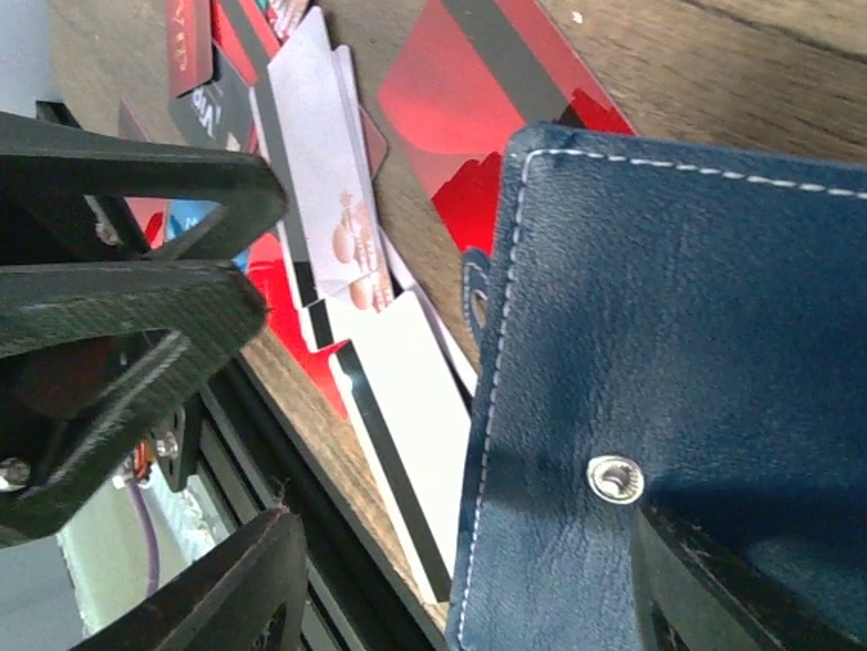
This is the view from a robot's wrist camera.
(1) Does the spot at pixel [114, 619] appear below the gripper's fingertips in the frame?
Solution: yes
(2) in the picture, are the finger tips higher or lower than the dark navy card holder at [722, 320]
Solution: lower
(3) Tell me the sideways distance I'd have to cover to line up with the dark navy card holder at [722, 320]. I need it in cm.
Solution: right by 3.4
